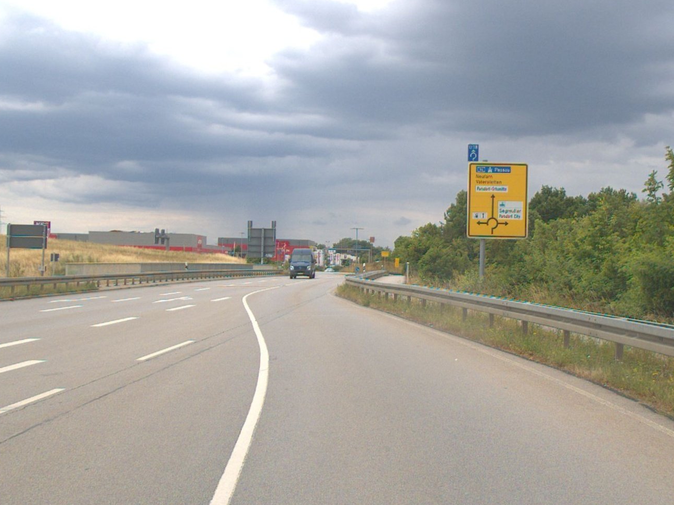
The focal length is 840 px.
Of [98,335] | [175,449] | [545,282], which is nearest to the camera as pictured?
[175,449]

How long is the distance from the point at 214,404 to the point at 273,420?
3.48 ft

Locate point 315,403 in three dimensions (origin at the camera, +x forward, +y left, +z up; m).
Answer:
(9.01, 0.23, -1.54)

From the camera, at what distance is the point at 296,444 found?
705 cm

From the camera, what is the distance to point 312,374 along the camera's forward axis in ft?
37.0

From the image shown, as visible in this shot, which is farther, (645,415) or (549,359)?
(549,359)

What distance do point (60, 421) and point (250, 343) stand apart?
7223mm

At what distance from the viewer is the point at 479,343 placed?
50.4ft

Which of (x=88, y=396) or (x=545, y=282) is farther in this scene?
(x=545, y=282)

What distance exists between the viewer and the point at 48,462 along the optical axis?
646 cm

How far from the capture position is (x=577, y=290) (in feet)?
79.8

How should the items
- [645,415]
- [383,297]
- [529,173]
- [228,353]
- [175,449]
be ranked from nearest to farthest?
[175,449]
[645,415]
[228,353]
[383,297]
[529,173]

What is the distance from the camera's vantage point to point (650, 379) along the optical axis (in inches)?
389

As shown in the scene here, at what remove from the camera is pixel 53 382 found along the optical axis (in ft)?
34.5

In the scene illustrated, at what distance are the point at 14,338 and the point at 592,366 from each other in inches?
431

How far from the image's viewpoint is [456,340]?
1589 centimetres

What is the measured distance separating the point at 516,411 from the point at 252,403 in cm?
277

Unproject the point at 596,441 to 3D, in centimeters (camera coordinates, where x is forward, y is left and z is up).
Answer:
(711, -221, -153)

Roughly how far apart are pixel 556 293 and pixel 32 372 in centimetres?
1595

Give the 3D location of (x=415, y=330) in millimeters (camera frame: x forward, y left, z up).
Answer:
(17962, -1684, -1601)

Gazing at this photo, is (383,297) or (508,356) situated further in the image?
(383,297)

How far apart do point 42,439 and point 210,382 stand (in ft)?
11.0

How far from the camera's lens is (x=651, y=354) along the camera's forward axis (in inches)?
475
